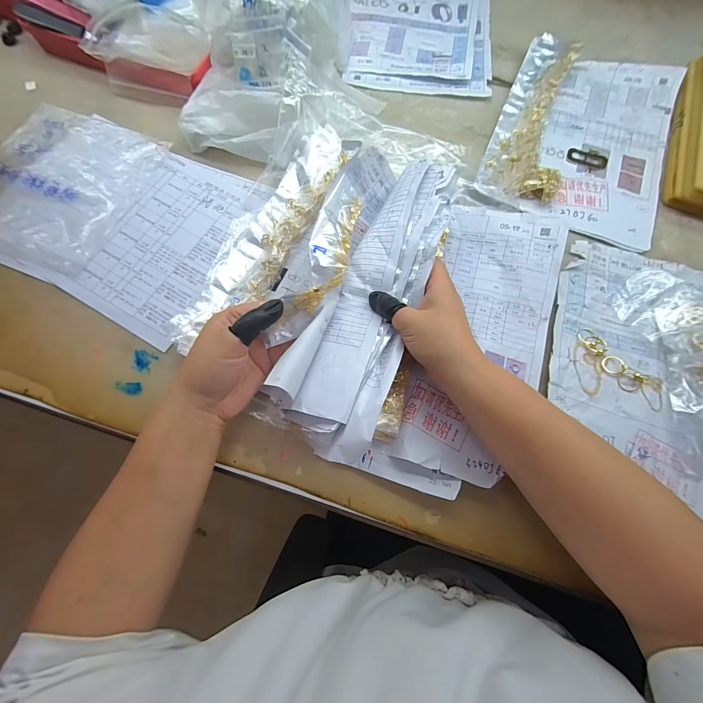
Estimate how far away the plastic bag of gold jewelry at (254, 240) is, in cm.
34.8
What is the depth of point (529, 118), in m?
0.39
